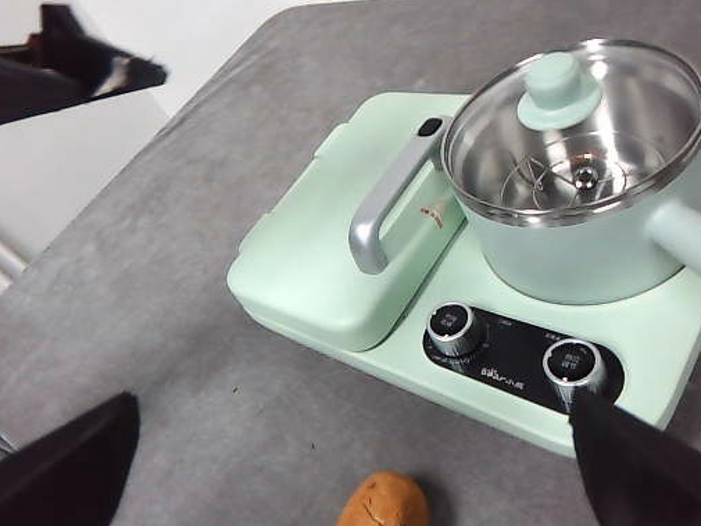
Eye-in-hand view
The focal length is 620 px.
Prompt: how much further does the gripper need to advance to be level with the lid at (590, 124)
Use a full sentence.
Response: The axial distance from the jaws to the lid at (590, 124) is 28.1 cm.

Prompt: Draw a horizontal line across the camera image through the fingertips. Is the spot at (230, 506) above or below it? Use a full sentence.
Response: In the camera image, the spot at (230, 506) is below the fingertips.

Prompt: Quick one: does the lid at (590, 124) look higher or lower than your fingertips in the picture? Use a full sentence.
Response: The lid at (590, 124) is higher in the picture.

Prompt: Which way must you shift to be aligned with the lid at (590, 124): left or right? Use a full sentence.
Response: To reach the lid at (590, 124), the hand has to go right.

